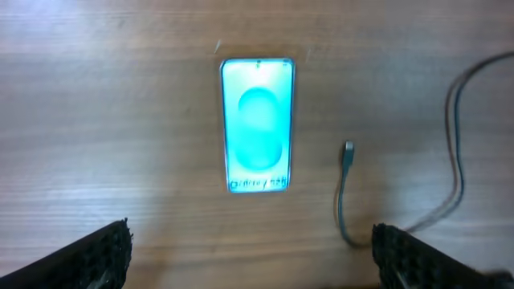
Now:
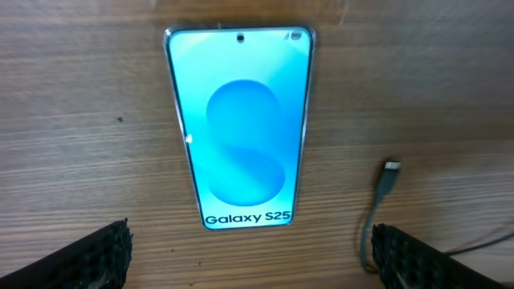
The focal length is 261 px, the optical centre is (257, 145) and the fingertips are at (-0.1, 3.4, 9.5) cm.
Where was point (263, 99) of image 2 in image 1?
[268, 99]
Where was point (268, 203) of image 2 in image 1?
[272, 169]
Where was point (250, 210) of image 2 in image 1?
[260, 176]
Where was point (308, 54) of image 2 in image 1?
[291, 74]
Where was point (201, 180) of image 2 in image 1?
[230, 148]
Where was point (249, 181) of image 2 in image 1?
[260, 151]
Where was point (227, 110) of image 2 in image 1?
[249, 105]
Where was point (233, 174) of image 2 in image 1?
[250, 146]
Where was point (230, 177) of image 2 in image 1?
[248, 149]
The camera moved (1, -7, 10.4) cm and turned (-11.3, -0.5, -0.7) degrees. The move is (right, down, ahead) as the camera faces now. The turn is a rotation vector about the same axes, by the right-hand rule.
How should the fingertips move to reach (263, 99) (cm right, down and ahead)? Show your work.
Same point in image 1: (268, 99)
Lens distortion: small
With the camera's turn undone = (268, 99) rotated by (11.3, 0.5, 0.7) degrees = (272, 43)
Parallax in y = 43 - 99 = -56 px
Pixels from centre = 43 - 145 = -102 px
Depth = (focal length * move down - pixels from centre * move ahead) / parallax = (261 * (-7) - (-102) * 10.4) / (-56) = (-1827 - (-1060.8)) / (-56) = -766.2 / (-56) = 13.7 cm
Right of the camera = (x - centre x) * depth / focal length = (263 - 257) * 13.7 / 261 = 0.3 cm
Down from the camera = (y - centre y) * depth / focal length = (99 - 145) * 13.7 / 261 = -2.4 cm
Offset = (right, down, depth) - fingertips = (0.3, -2.4, 13.7) - (-0.1, 3.4, 9.5) = (0.4, -5.8, 4.2) cm
If I closed now, would that point be between the fingertips? no
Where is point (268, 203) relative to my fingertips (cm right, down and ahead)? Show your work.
Same point in image 1: (272, 169)
Lens distortion: small
With the camera's turn undone = (272, 169) rotated by (11.3, 0.5, 0.7) degrees = (274, 118)
Parallax in y = 118 - 203 = -85 px
Pixels from centre = 118 - 145 = -27 px
Depth = (focal length * move down - pixels from centre * move ahead) / parallax = (261 * (-7) - (-27) * 10.4) / (-85) = (-1827 - (-280.8)) / (-85) = -1546.2 / (-85) = 18.2 cm
Right of the camera = (x - centre x) * depth / focal length = (268 - 257) * 18.2 / 261 = 0.8 cm
Down from the camera = (y - centre y) * depth / focal length = (203 - 145) * 18.2 / 261 = 4.0 cm
Offset = (right, down, depth) - fingertips = (0.8, 4.0, 18.2) - (-0.1, 3.4, 9.5) = (0.9, 0.6, 8.7) cm
If I closed now, would that point be between the fingertips? no
